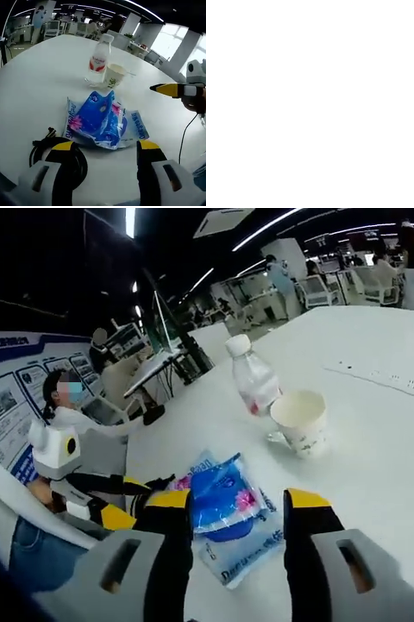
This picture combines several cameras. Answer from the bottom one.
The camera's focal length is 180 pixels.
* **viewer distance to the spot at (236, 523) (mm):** 197
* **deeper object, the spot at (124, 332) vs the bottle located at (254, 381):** spot at (124, 332)
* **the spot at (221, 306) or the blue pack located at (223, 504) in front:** blue pack located at (223, 504)
